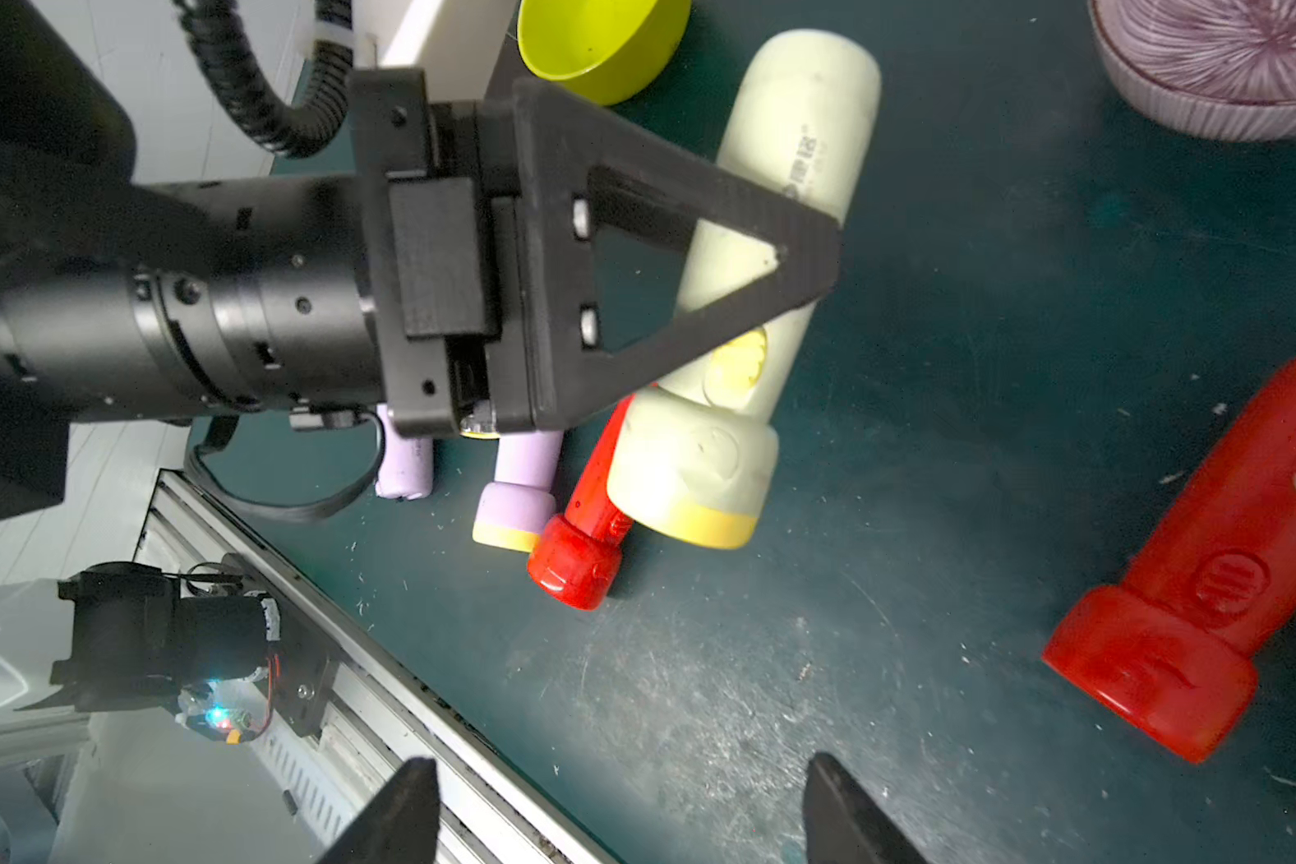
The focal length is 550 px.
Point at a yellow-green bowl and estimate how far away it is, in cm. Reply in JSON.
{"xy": [583, 38], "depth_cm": 36.7}
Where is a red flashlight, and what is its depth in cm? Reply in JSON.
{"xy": [1158, 640], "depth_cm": 16.8}
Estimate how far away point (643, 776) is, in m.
0.287
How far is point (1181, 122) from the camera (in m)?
0.182
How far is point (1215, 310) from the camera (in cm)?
20.1
